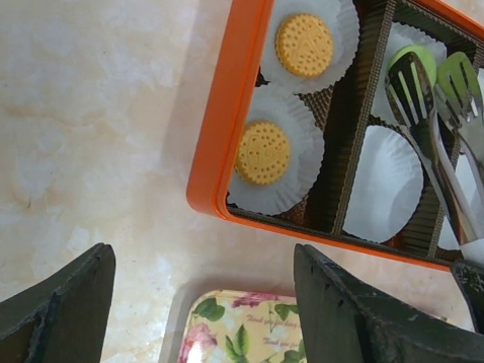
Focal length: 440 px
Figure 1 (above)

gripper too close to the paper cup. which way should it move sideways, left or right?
left
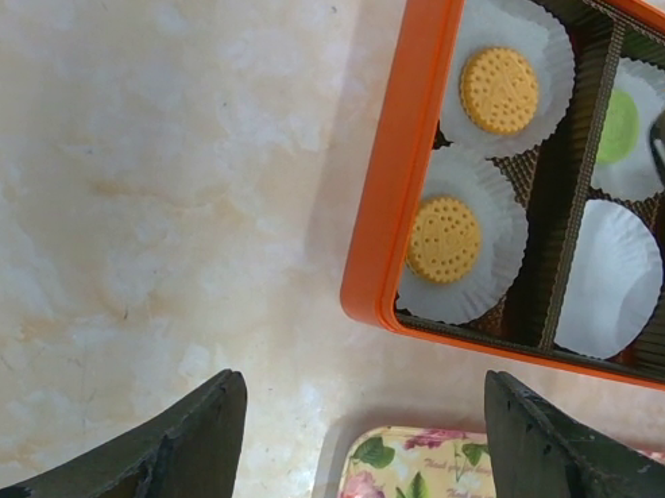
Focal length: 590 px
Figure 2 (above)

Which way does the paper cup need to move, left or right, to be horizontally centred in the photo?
left
